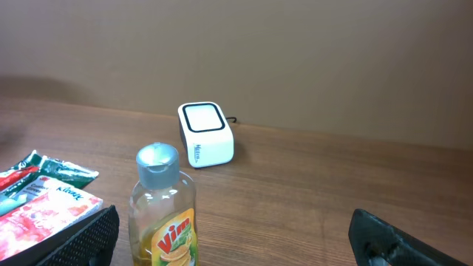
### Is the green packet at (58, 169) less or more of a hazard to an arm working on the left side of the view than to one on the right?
more

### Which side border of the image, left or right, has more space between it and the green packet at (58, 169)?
right

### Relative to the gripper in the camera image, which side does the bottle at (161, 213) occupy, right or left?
left

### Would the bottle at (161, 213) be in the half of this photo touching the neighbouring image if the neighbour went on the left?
yes

